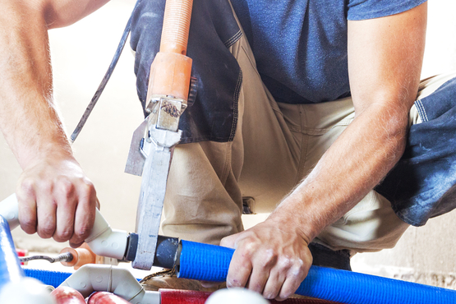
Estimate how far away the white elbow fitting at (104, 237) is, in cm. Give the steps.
Edges: (96, 210), (122, 259)
Physical size: about 10.8 cm
Size in the image = sqrt((122 - 96)^2 + (259 - 210)^2) = 55 px
Focal length: about 530 px
Depth = focal length * physical size / size in the image = 530 * 10.8 / 55 = 104.1 cm
